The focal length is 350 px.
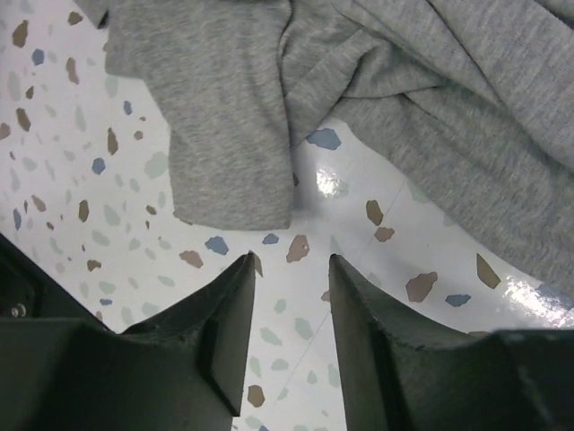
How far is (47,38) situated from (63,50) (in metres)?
0.020

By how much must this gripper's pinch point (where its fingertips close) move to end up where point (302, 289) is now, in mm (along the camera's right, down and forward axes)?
(7, 24, 68)

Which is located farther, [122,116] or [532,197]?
[122,116]

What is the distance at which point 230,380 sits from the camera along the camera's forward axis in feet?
0.307

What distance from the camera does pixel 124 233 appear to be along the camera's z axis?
0.903 feet

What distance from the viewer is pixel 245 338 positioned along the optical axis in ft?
0.387

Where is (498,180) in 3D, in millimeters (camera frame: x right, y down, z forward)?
(90, -18, 155)

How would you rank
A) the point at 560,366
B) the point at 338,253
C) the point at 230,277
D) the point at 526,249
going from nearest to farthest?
the point at 560,366 → the point at 230,277 → the point at 526,249 → the point at 338,253

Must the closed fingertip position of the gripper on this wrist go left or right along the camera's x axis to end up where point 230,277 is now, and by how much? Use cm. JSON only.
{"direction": "left", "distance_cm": 1.9}

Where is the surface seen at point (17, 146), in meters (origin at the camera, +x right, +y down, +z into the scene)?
(-0.247, -0.066, 0.311)

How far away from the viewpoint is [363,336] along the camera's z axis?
79 mm

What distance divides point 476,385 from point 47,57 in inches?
13.66

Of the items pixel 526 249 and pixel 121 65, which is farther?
pixel 121 65

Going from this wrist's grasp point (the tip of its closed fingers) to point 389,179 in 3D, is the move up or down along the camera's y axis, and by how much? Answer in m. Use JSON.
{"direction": "up", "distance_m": 0.039}

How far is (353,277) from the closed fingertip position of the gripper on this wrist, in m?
0.040

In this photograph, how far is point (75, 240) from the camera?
0.304 meters

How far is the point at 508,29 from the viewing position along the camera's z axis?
4.58 inches

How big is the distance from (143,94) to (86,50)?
0.062 m

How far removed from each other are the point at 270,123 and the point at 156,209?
12.1 cm

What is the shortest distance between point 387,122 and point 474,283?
0.090 metres

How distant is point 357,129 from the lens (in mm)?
172

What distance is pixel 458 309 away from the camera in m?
0.180

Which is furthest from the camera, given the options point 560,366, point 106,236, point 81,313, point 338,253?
point 81,313

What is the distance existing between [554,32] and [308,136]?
0.112 metres

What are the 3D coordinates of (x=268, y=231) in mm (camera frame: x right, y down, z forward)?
(-16, 6, 218)

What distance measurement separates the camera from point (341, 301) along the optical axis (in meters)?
0.116
